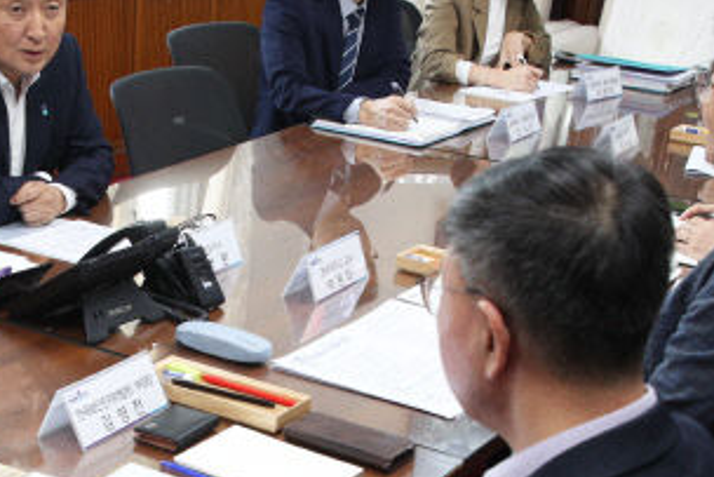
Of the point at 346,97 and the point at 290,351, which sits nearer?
the point at 290,351

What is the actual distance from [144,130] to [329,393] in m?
1.61

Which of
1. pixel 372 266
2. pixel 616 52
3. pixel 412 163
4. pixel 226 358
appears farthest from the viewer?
pixel 616 52

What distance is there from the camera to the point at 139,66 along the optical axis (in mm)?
5744

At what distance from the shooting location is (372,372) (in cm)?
215

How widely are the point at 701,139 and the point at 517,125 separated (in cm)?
56

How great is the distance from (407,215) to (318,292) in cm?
64

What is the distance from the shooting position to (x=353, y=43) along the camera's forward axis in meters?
4.19

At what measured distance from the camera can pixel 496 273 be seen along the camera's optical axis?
4.55 feet

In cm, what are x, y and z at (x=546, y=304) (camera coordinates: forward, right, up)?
(137, 19, -7)

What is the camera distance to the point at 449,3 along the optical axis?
15.0 feet

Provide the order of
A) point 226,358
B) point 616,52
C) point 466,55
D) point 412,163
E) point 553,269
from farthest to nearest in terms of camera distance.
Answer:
point 616,52, point 466,55, point 412,163, point 226,358, point 553,269

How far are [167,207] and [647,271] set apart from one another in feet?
5.80

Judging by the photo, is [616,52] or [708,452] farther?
[616,52]

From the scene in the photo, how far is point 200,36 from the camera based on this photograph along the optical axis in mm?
4198

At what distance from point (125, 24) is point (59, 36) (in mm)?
2751

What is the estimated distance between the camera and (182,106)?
3667mm

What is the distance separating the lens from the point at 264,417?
6.27ft

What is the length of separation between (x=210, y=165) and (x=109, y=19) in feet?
7.71

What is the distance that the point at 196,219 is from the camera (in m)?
2.73

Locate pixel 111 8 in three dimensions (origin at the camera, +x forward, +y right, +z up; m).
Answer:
(5.52, -1.01, 0.94)

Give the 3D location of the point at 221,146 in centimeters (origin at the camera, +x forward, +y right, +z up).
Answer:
(380, -38, 26)
